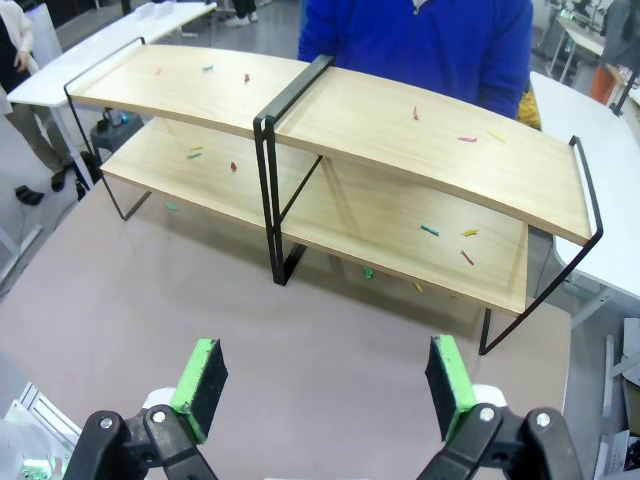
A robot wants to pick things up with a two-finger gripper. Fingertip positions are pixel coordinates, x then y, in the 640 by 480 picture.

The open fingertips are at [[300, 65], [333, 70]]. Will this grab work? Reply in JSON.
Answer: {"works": false, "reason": "off_balance"}

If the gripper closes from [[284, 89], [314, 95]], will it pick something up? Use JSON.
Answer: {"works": true}

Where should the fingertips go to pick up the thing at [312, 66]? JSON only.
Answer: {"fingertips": [[266, 99], [311, 108]]}

